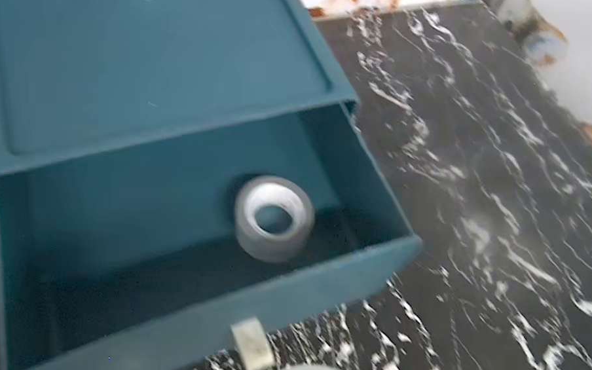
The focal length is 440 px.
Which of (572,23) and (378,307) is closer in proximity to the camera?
(378,307)

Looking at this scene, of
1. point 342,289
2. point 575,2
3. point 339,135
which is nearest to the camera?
point 342,289

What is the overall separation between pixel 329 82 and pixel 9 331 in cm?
18.8

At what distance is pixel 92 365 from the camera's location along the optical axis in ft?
0.612

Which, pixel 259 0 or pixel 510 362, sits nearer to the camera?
pixel 259 0

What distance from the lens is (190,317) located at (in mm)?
191

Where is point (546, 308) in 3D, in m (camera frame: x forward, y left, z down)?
(0.453, -0.269, 0.125)

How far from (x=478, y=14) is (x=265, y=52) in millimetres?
584

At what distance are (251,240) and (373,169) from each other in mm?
80

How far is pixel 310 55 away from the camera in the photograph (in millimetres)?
263

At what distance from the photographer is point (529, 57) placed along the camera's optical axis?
741 millimetres

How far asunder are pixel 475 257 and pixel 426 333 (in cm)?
10.8

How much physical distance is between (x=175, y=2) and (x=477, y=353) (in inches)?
15.12

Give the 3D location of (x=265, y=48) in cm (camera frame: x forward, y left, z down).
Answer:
(26.1, 1.7, -7.3)

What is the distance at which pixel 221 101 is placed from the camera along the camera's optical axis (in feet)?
0.770

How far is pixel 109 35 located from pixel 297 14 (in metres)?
0.109

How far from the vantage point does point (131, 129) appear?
0.216 metres

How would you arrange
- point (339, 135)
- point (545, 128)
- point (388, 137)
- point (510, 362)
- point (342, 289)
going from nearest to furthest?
point (342, 289), point (339, 135), point (510, 362), point (388, 137), point (545, 128)

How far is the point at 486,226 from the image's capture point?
1.632ft

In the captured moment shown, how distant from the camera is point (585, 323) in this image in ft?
1.477

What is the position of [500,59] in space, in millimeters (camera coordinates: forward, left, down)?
(663, -310, -176)

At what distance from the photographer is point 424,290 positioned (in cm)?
44.2

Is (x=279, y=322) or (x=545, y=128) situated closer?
(x=279, y=322)
